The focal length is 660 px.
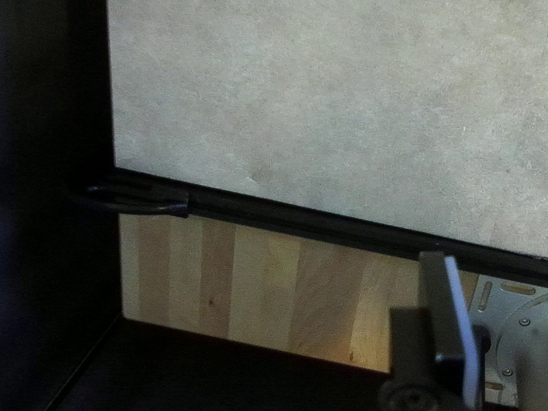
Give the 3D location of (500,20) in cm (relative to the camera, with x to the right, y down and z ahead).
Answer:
(15.1, -12.3, 42.9)

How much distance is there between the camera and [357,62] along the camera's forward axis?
1.531 feet

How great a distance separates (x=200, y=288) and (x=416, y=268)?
0.20 metres

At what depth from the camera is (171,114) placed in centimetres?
52.3

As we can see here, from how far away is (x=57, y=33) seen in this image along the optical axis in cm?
67.2

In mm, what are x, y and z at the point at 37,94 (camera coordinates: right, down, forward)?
(-220, -104, 671)

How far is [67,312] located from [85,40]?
0.35 meters

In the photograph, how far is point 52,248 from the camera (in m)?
0.79

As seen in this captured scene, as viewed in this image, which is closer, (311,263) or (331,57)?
(331,57)

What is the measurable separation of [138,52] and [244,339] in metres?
0.27

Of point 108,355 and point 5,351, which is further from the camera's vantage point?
point 108,355

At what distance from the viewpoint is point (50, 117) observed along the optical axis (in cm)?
70.4

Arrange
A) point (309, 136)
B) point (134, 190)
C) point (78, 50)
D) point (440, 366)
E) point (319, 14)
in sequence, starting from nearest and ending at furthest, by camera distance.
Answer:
point (440, 366) → point (319, 14) → point (309, 136) → point (134, 190) → point (78, 50)

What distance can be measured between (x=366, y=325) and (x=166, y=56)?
275 mm

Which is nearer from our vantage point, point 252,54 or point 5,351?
point 252,54

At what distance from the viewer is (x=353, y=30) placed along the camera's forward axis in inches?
18.05

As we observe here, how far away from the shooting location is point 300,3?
18.12 inches

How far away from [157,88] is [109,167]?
0.08 m

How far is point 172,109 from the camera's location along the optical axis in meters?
0.52

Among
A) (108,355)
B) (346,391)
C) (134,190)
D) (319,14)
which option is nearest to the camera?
(319,14)

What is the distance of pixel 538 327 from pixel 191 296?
1.002 feet

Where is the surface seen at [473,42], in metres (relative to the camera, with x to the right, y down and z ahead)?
(0.136, -0.111, 0.439)

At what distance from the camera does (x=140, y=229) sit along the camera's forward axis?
0.59m
